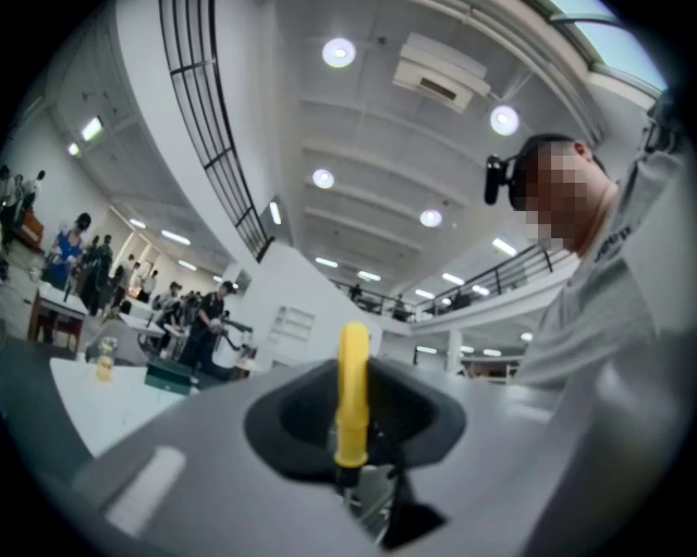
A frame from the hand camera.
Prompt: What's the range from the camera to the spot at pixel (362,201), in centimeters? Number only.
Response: 567.6

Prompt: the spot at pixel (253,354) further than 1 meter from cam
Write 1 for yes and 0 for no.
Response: 1

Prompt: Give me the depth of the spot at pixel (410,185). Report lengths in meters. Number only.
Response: 4.641

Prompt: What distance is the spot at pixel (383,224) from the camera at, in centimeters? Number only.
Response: 637.9

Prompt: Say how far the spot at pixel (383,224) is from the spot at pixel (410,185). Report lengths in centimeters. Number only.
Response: 198.0

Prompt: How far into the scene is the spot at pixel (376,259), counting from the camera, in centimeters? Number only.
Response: 833.1

